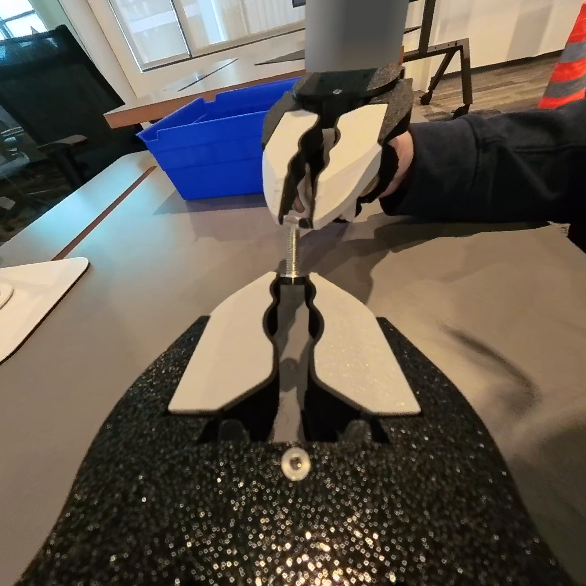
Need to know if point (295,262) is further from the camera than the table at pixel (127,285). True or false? False
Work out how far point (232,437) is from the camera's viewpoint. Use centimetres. 5.7
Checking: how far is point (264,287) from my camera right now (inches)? 4.4
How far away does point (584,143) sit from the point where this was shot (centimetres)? 20.4
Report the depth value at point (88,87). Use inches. 44.1
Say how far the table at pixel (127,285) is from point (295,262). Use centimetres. 24.7
